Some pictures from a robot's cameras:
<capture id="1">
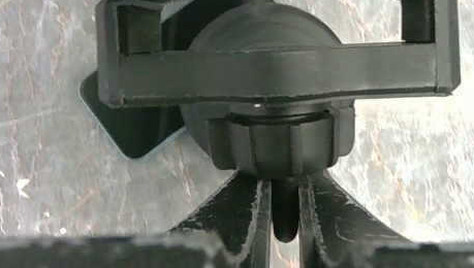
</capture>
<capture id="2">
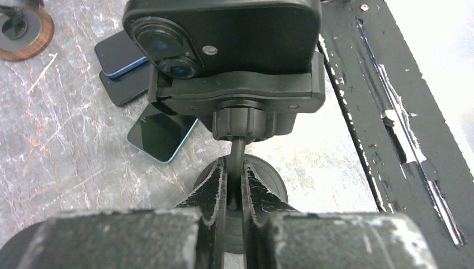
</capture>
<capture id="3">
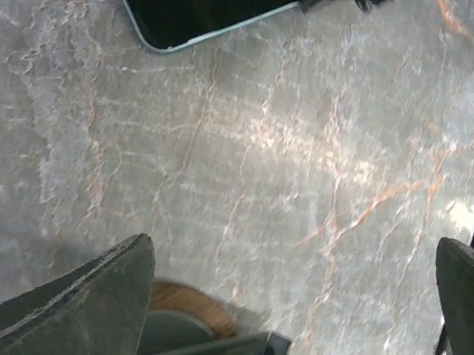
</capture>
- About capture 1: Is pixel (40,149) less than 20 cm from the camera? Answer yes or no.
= no
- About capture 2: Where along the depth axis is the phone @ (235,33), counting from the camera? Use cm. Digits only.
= 8.5
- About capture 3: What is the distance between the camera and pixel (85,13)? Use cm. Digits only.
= 24.4
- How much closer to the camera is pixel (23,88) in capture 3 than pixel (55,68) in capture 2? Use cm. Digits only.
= 10.6
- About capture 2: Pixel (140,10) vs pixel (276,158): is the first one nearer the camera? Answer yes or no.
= yes
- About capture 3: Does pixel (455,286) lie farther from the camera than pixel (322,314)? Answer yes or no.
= no
